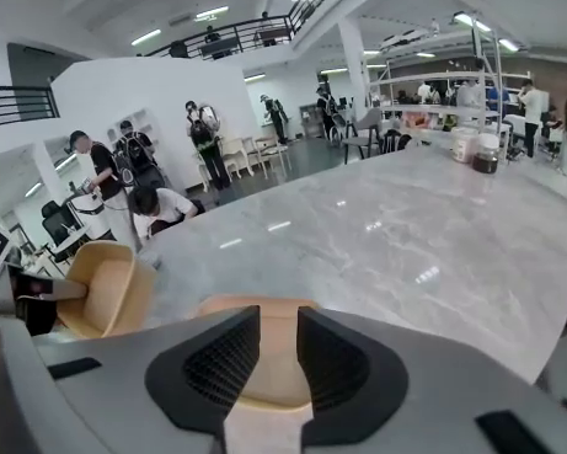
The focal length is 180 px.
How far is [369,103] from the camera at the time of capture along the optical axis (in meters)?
2.583

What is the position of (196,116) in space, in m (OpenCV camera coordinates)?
(-1.327, -1.686, 2.406)

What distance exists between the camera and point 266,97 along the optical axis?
4.047m

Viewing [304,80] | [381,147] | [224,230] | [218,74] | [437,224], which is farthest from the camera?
[304,80]

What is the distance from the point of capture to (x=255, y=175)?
3200mm

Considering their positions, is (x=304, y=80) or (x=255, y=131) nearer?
(x=255, y=131)

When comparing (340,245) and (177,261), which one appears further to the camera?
(177,261)

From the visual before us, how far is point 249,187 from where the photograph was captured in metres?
2.787

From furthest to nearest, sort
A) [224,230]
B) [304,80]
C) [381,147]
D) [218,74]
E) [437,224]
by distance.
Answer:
[304,80]
[218,74]
[381,147]
[224,230]
[437,224]

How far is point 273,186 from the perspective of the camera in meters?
2.608

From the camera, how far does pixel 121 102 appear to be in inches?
83.60

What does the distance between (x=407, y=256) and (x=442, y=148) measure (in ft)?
2.063

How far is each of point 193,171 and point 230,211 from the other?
313.8 cm

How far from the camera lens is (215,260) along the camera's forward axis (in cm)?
37.7

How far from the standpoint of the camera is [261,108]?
13.674 ft

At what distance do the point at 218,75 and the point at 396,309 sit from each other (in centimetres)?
382.5

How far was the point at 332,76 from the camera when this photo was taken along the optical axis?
3.963 meters

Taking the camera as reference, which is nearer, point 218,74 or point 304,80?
point 218,74

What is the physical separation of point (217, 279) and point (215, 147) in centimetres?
289.2

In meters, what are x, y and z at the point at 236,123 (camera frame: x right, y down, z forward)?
(-0.838, -1.866, 3.025)

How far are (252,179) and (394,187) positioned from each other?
2.858 meters

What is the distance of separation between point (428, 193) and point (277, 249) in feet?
1.212

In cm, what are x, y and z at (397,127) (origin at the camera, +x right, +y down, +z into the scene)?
(191.0, -162.5, 258.9)
